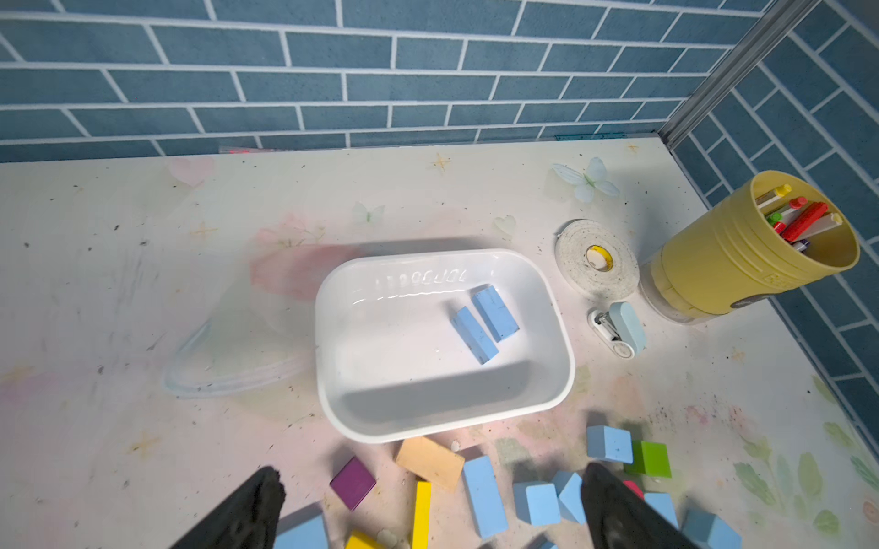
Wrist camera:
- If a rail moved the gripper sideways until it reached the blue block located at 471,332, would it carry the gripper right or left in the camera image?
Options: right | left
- right
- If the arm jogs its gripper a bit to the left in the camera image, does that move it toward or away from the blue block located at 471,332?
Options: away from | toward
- away from
